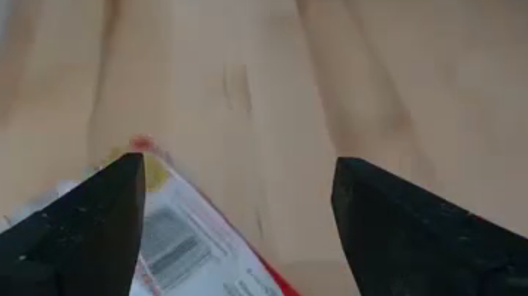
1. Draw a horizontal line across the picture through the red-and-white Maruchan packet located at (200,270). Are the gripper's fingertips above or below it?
Above.
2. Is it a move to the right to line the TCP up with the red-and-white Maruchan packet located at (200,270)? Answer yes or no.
No.
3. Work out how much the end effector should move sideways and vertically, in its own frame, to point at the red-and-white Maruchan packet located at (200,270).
1.1 centimetres to the left; 6.3 centimetres down.
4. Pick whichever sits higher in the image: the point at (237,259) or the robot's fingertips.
The robot's fingertips.
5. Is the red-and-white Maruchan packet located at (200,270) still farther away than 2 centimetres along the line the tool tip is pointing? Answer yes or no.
Yes.
